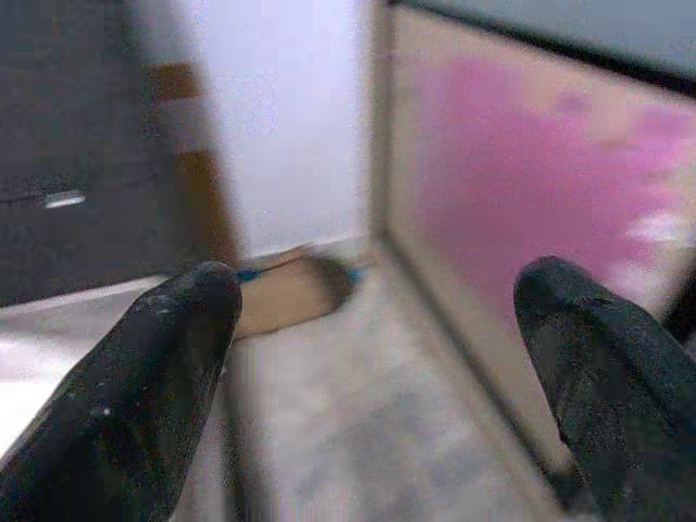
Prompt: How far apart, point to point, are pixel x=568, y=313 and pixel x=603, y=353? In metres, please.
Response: 0.010 m

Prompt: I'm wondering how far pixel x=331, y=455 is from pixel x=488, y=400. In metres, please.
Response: 0.337 m

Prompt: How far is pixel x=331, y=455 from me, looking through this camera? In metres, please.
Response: 0.905 m

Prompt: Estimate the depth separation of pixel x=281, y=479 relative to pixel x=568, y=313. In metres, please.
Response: 0.794 m

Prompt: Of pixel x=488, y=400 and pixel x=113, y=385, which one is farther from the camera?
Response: pixel x=488, y=400

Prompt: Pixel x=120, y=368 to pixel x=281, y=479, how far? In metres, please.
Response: 0.914 m

